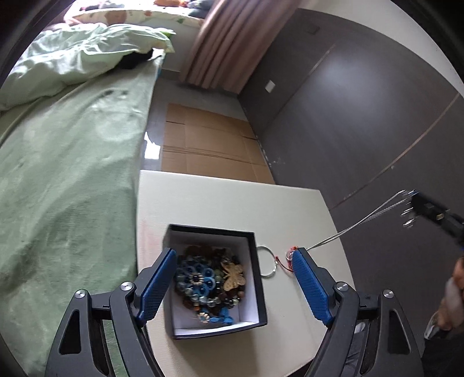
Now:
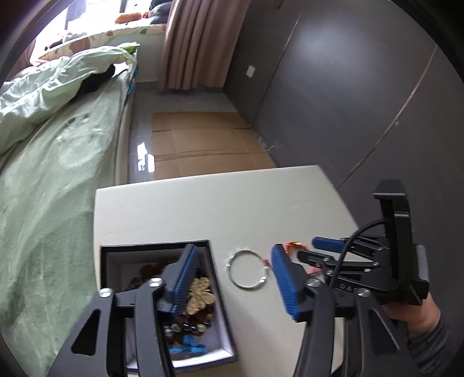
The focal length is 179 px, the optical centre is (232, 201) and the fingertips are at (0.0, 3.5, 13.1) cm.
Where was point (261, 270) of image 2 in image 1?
[273, 264]
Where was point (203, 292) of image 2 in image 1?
[238, 275]
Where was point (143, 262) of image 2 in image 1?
[189, 243]
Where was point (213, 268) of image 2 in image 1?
[256, 257]
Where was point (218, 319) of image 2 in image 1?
[248, 298]
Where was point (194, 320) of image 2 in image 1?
[228, 295]
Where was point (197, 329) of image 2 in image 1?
[232, 302]
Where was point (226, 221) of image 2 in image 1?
[250, 221]
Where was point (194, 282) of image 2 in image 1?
[232, 266]
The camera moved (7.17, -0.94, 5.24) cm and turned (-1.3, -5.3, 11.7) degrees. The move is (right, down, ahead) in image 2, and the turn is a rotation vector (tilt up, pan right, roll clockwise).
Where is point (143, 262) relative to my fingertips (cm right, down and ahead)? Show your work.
Same point in image 1: (189, 243)
Lens distortion: too large to triangulate
Depth by eye: about 16.4 cm
Right of the camera: about -9.4 cm
Down from the camera: about 6.4 cm
Offset = (right, down, depth) - fingertips = (-9.4, 6.4, 16.4) - (0.0, 3.5, 13.1) = (-9.4, 2.9, 3.3) cm
If I closed now, would that point be between the fingertips? no
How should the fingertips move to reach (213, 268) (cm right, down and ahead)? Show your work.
Same point in image 1: (256, 257)
Lens distortion: small
Corrected for the turn = (256, 257) rotated by (1.3, 5.3, -11.7) degrees = (283, 246)
Parallax in x = 283 - 213 = 70 px
Pixels from centre = 283 - 232 = 51 px
Depth = (focal length * move right - pixels from centre * move ahead) / parallax = (179 * 7.17 - 51 * 5.24) / 70 = (1283.43 - 267.24) / 70 = 1016.19 / 70 = 14.5 cm
Right of the camera: about -1.6 cm
Down from the camera: about 5.6 cm
Offset = (right, down, depth) - fingertips = (-1.6, 5.6, 14.5) - (0.0, 3.5, 13.1) = (-1.6, 2.1, 1.4) cm
If I closed now, would that point be between the fingertips? no
